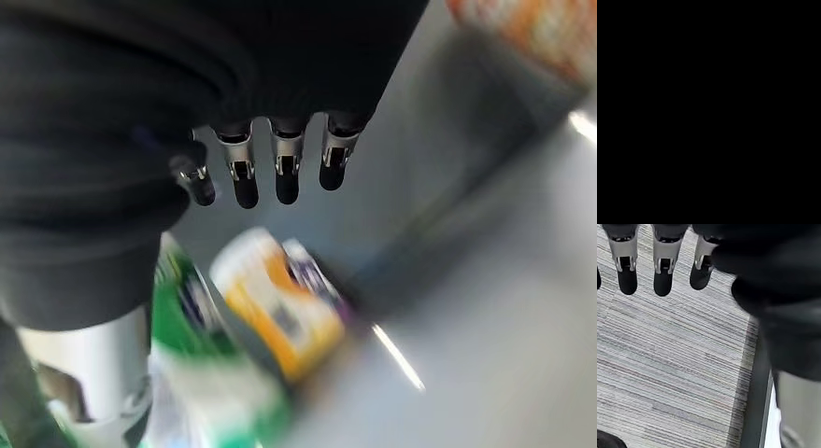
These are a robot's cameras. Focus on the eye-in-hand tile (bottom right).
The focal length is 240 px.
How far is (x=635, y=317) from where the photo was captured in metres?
0.651

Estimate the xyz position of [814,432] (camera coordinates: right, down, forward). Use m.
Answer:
(0.034, 0.032, 0.088)

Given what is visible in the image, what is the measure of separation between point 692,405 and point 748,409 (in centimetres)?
16.0

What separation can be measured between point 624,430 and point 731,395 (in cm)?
32.5

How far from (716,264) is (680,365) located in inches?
24.80

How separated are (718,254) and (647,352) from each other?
1.995 feet

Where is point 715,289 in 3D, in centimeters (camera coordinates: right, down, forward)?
(1.7, -14.9, 80.4)

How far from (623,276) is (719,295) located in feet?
2.091

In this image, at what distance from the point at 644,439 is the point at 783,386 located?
0.595 meters

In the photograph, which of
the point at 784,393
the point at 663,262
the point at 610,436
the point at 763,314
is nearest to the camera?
the point at 763,314

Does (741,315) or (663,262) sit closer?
(663,262)

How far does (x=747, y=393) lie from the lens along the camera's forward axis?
2.530ft

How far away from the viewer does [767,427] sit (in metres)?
0.598

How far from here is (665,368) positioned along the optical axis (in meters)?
0.661

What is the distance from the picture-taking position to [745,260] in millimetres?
56

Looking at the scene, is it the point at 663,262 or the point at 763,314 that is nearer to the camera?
the point at 763,314

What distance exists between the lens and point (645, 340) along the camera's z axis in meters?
0.650

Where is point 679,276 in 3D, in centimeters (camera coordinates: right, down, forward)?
(-9.1, -18.4, 75.1)

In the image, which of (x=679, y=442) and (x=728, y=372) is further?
(x=728, y=372)

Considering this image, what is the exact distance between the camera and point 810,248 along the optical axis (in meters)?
0.047

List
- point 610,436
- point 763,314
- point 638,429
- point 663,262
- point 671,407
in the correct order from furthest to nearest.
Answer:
point 671,407 > point 638,429 > point 610,436 > point 663,262 > point 763,314

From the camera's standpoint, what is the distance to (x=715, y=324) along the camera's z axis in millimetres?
774

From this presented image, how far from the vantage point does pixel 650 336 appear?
0.659 metres
